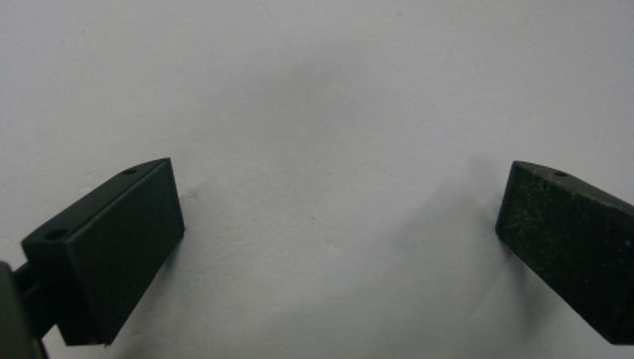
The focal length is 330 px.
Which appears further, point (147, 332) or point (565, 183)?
point (147, 332)

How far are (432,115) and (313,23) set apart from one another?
0.229 ft

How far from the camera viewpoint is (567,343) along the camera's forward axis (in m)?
0.124

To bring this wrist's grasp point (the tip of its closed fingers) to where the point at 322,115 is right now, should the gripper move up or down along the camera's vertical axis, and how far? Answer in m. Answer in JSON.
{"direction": "up", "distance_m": 0.030}

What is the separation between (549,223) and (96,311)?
109 millimetres

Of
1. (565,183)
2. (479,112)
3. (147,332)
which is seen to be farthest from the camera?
(479,112)

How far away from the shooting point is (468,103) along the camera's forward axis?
14.5cm

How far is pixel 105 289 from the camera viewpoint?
69 mm

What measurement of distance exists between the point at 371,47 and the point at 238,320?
0.129 metres

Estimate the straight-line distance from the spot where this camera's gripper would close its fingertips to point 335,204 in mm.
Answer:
22

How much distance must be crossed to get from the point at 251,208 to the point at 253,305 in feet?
0.121

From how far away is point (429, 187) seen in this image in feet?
0.445

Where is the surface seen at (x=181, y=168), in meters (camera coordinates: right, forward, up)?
(-0.056, 0.133, 0.005)

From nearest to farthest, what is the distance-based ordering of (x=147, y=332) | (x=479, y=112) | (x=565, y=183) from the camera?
(x=565, y=183) < (x=147, y=332) < (x=479, y=112)

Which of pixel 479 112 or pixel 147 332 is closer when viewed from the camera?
pixel 147 332

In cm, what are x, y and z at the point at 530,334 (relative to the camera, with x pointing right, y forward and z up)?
(8.2, 12.4, -5.9)

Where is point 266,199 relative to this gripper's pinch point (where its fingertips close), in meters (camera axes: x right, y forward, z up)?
(-0.030, 0.020, -0.006)

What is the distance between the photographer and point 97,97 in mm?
138

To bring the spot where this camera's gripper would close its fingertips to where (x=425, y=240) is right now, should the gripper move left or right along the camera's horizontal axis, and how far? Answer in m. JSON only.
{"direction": "right", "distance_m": 0.034}

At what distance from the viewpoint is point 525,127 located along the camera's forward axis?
0.144 m

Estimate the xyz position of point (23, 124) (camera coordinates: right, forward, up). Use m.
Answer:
(-0.122, 0.134, 0.023)

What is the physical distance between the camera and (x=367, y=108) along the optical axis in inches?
5.60

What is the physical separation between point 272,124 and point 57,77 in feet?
0.313

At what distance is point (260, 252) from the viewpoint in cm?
12.7

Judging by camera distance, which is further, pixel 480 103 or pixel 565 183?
pixel 480 103

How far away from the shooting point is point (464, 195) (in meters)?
0.135

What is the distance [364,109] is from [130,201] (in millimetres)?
99
